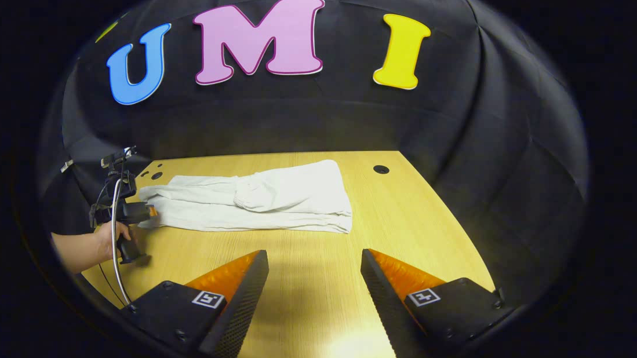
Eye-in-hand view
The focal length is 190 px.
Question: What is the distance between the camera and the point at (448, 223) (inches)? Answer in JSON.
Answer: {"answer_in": 15.2}

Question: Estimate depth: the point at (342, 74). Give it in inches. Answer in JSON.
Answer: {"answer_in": 18.7}

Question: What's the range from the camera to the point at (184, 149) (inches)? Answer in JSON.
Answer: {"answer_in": 24.2}

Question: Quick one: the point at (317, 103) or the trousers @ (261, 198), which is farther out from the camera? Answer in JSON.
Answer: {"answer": "point at (317, 103)"}

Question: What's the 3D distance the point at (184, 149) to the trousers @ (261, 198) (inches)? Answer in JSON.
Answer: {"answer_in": 19.1}

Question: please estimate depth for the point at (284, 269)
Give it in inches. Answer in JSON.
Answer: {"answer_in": 12.1}

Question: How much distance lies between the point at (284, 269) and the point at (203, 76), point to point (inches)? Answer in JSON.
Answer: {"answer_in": 24.2}

